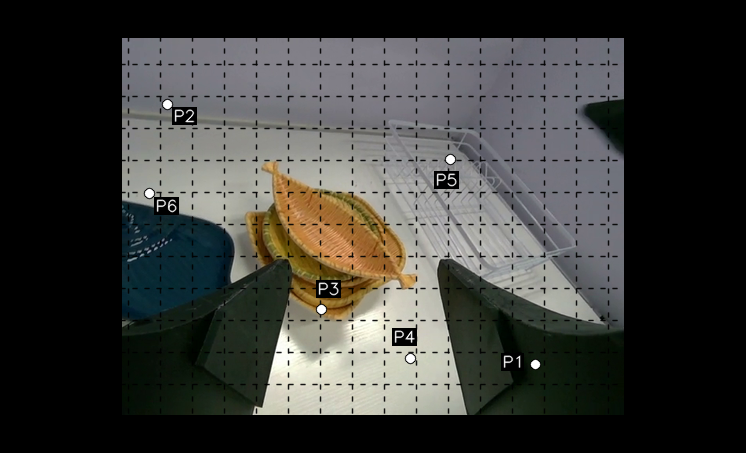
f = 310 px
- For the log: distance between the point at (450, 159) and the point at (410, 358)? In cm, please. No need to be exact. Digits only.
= 64
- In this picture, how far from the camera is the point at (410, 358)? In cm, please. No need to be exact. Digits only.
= 46
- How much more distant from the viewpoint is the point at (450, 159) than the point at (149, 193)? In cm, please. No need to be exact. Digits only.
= 46
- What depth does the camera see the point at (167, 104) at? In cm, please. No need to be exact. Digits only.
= 61
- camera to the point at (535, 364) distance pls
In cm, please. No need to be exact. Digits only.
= 6
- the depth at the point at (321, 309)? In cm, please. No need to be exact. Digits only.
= 41
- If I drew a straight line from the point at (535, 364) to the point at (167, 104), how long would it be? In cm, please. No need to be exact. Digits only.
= 76
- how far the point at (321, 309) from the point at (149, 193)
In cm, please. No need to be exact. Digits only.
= 32
